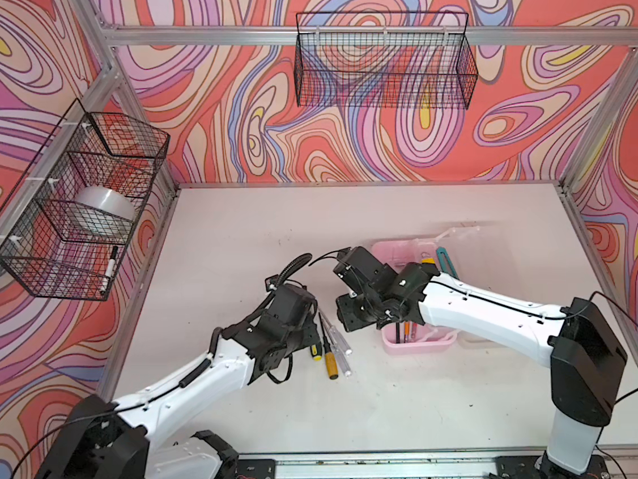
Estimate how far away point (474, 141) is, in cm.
118.1
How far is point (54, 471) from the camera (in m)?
0.423
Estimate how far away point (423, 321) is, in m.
0.597
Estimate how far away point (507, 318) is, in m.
0.510
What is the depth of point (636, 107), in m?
1.003
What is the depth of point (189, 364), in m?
0.527
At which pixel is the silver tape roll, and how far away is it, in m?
(104, 204), 0.745 m
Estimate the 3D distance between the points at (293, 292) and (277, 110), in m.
0.601
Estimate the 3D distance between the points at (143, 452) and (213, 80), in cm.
85.5
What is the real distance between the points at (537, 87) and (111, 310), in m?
1.176
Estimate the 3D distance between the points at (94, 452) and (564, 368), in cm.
51.8
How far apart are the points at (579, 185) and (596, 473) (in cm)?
78.8
